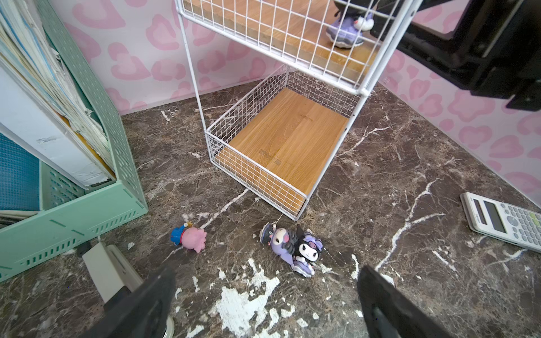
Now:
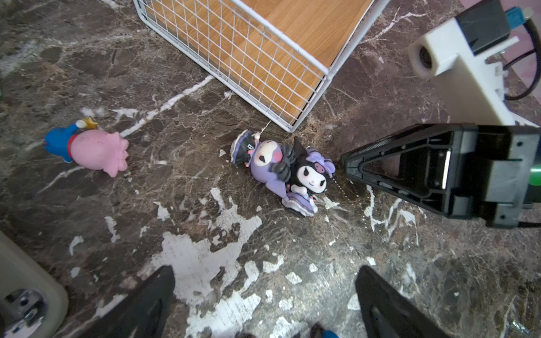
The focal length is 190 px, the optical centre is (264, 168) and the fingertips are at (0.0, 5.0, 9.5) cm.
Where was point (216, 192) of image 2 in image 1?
[251, 261]
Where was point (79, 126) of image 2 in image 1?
[185, 226]
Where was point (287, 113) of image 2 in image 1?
[291, 210]
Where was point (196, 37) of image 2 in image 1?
[238, 171]
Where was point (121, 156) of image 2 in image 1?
[203, 241]
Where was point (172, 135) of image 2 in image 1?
[227, 226]
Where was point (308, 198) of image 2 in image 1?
[306, 264]
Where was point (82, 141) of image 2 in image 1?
[187, 234]
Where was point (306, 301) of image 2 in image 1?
out of view
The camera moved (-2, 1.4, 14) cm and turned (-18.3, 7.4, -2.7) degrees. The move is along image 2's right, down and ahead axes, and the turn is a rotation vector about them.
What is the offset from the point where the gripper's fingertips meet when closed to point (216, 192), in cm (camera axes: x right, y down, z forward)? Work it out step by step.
Same point in image 1: (251, 261)
Lens distortion: small, but non-square pixels can throw off triangulation
Estimated depth ≈ 17.5 cm
Right of the camera = (x - centre x) × depth / focal length = (216 - 264) × 17.5 / 190 = -4.4 cm
Down from the camera = (y - centre y) × depth / focal length = (192 - 168) × 17.5 / 190 = 2.2 cm
From the fingertips = (right, down, depth) - fingertips = (-4.4, 2.2, 17.5) - (0.0, 5.0, 9.5) = (-4.4, -2.8, 8.0) cm
Would the fingertips close on that exact spot? no
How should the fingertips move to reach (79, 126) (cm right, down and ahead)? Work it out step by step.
Same point in image 1: (185, 226)
Lens distortion: small
With the camera's turn undone = (185, 226) rotated by (18.3, -7.4, 2.7) degrees = (157, 161)
Parallax in x = 157 - 79 = 78 px
Pixels from centre = 157 - 264 = -107 px
Depth = (focal length × move right - pixels from centre × move ahead) / parallax = (190 × (-2) - (-107) × 14) / 78 = (-380 - (-1498)) / 78 = 1118 / 78 = 14.3 cm
Right of the camera ≈ -14.0 cm
Down from the camera ≈ -3.0 cm
From the fingertips = (right, down, depth) - fingertips = (-14.0, -3.0, 14.3) - (0.0, 5.0, 9.5) = (-14.0, -8.0, 4.8) cm
Would the fingertips close on that exact spot? no
